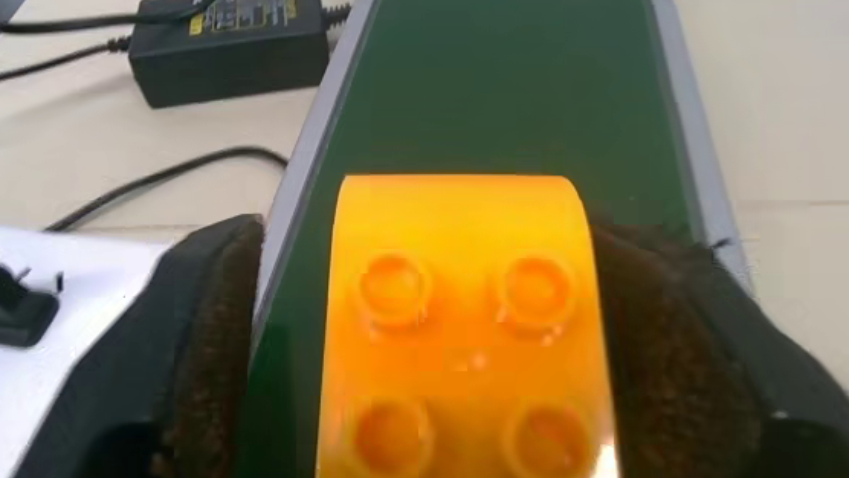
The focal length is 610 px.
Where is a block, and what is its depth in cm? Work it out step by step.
Location: (463, 355)
Edge pixels: (324, 357), (608, 357)
Apparent size = 608 - 324 = 284 px
Physical size ≈ 3.5 cm
Depth = focal length * physical size / apparent size = 610 * 3.5 / 284 = 7.5 cm
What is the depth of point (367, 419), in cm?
7.2
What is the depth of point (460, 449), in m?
0.070
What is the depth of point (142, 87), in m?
0.300
